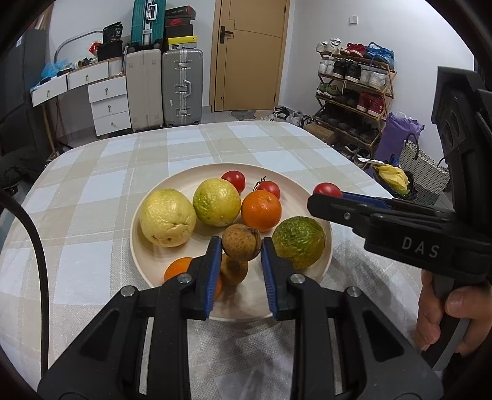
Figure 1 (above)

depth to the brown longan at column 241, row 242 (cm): 12
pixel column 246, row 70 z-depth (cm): 219
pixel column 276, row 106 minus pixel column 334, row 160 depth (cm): 231
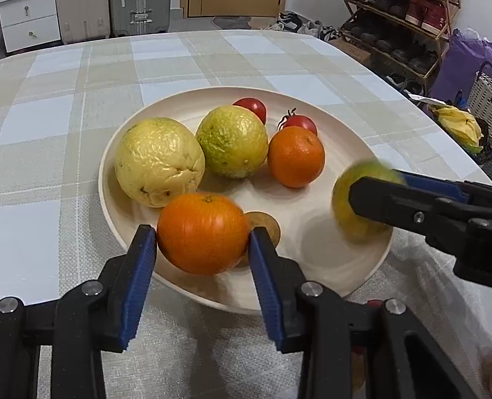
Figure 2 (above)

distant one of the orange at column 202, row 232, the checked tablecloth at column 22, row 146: checked tablecloth
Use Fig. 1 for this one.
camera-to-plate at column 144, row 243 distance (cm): 18
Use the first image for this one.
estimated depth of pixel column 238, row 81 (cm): 227
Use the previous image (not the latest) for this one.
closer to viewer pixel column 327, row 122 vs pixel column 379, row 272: pixel column 379, row 272
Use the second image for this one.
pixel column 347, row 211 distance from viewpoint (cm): 17
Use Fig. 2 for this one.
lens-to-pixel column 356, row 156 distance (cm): 25
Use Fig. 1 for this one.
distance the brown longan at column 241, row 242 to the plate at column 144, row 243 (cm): 12
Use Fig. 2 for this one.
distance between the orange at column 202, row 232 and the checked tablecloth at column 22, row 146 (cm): 24
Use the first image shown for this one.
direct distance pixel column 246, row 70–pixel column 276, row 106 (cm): 79
